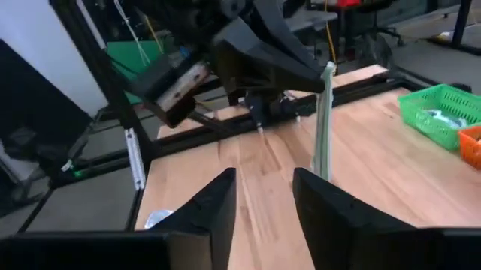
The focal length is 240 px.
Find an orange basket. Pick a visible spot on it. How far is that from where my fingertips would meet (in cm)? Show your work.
Where the fingertips would meet: pixel (268, 176), depth ≈ 10.9 cm
Orange basket: pixel (470, 135), depth ≈ 41.1 cm
Ahead = object depth − fingertip depth = 41.1 − 10.9 = 30.2 cm
Right of the fingertips ≈ 37.3 cm
Down from the fingertips ≈ -1.8 cm
Total distance = √(ahead² + right² + down²) = √(30.2² + 37.3² + (-1.8)²) = 48.0 cm
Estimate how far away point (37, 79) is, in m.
2.604
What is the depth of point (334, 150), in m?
0.530
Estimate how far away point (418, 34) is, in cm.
311.2
